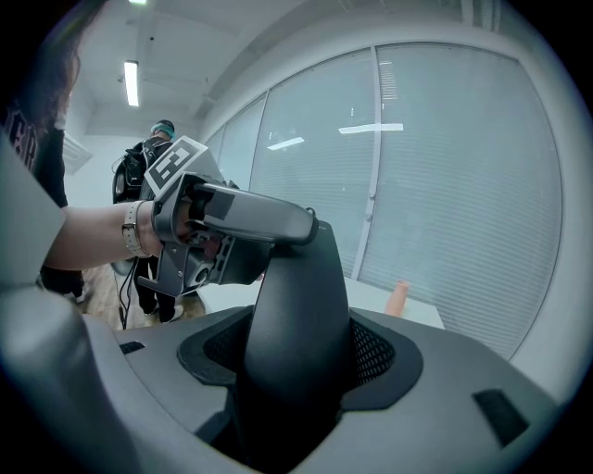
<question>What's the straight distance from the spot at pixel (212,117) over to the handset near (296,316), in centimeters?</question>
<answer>~356 cm</answer>
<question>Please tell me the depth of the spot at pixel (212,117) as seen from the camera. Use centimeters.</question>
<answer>~203 cm</answer>
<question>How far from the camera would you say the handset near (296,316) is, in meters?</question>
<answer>~0.08 m</answer>
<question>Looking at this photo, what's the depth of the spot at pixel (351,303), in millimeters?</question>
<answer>~469 mm</answer>
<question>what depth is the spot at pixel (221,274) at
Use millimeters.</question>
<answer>~148 mm</answer>
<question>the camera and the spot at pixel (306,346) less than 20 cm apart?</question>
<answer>yes</answer>
